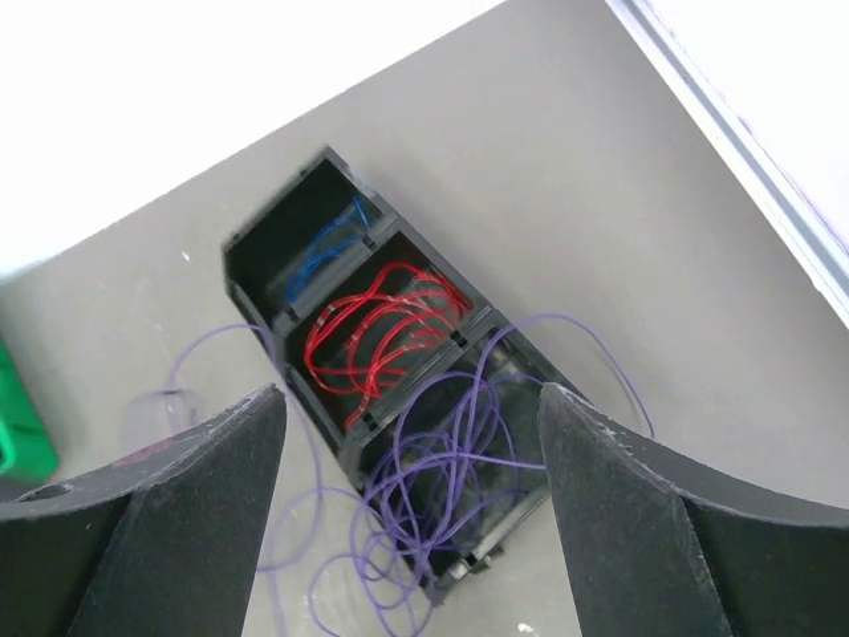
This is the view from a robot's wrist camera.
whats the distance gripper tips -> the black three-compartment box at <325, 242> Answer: 16.5 inches.
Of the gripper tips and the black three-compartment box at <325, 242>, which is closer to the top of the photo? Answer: The black three-compartment box at <325, 242>.
